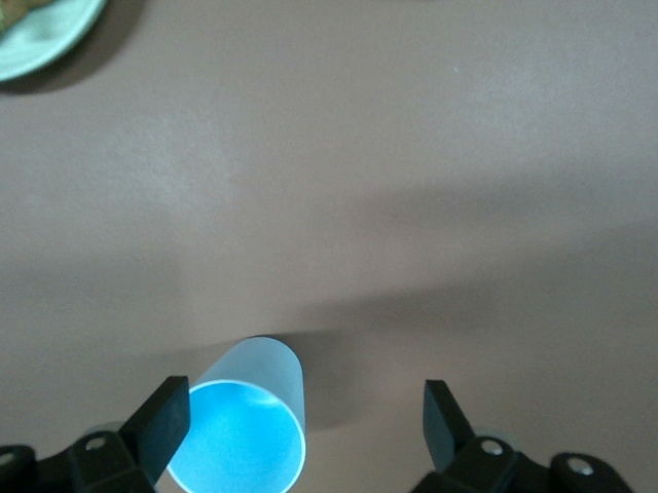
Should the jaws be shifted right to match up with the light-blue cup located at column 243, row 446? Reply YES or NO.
NO

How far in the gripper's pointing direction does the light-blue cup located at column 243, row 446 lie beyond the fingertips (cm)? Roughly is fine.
9 cm

